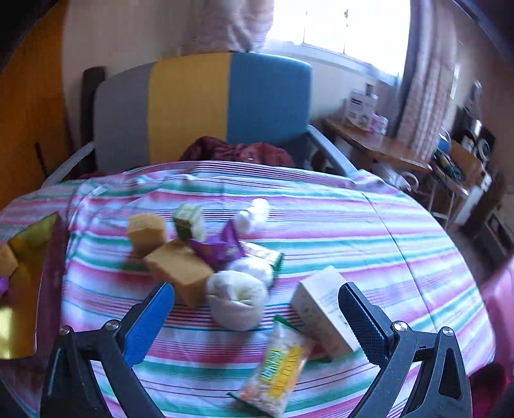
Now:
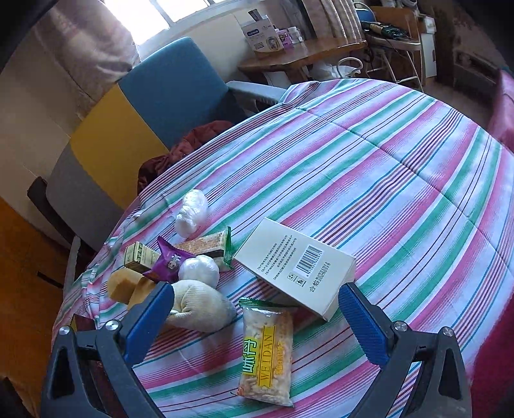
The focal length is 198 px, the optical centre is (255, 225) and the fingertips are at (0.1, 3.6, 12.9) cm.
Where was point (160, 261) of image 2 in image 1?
[219, 241]
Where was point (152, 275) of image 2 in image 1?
[202, 246]
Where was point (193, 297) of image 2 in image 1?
[259, 294]
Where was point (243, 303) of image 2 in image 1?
[278, 319]
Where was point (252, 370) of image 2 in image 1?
[270, 378]
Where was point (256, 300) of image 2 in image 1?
[288, 322]
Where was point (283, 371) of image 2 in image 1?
[292, 387]
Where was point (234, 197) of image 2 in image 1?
[291, 229]
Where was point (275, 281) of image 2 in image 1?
[330, 315]
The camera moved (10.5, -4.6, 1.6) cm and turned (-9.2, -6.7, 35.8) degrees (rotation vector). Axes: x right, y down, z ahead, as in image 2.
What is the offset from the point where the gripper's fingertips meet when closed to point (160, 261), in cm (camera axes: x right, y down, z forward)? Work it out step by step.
Same point in image 1: (219, 241)
Lens distortion: too large to triangulate
Estimated depth ≈ 21.3 cm
Right of the camera ≈ -11.3 cm
Down from the camera ≈ 4.3 cm
From the fingertips = (right, down, depth) - fingertips = (-11.3, 4.3, 21.3) - (0.1, 3.6, 12.9) = (-11.4, 0.7, 8.4) cm
If I closed now, would that point be between the fingertips? no
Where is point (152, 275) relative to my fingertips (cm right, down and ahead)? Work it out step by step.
Same point in image 1: (202, 246)
Lens distortion: too large to triangulate
Estimated depth ≈ 21.3 cm
Right of the camera ≈ -12.6 cm
Down from the camera ≈ 6.1 cm
From the fingertips = (right, down, depth) - fingertips = (-12.6, 6.1, 21.3) - (0.1, 3.6, 12.9) = (-12.7, 2.5, 8.4) cm
If I closed now, would that point be between the fingertips? no
